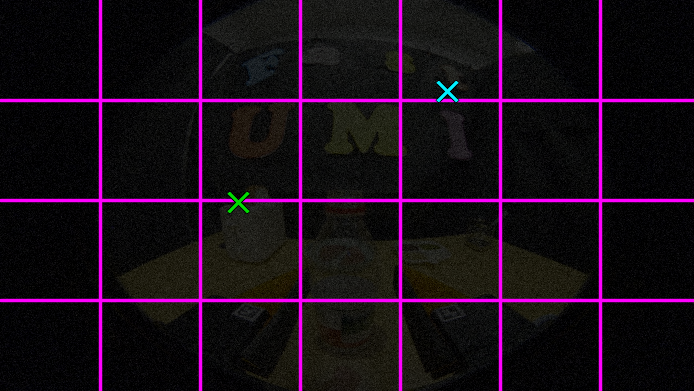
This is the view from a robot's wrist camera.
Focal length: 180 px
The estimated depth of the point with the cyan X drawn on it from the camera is 0.710 meters.
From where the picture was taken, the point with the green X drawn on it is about 0.633 meters away.
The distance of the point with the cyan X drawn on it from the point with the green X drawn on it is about 1.254 meters.
